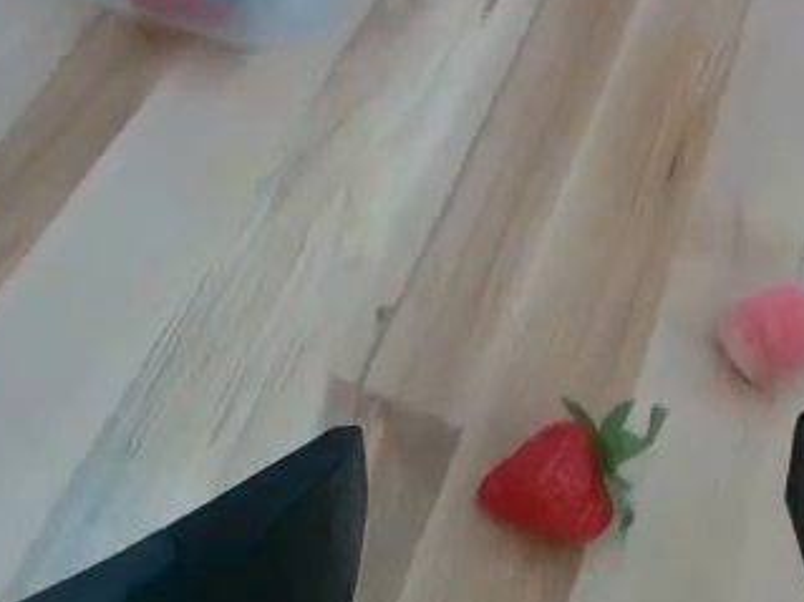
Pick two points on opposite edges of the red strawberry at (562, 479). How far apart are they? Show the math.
True size ≈ 3.3 cm
Edges: (545, 534), (584, 414)
Size in pixels = √((584 - 545)² + (534 - 414)²) = 126 px
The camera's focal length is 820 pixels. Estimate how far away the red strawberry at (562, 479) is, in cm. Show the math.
Distance from the camera = focal length × true size / size in pixels = 820 × 3.3 / 126 = 21.5 cm
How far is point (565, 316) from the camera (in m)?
0.256
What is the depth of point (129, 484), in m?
0.208
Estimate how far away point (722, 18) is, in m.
0.328
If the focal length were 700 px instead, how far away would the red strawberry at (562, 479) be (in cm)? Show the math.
Distance from the camera = focal length × true size / size in pixels = 700 × 3.3 / 126 = 18.3 cm
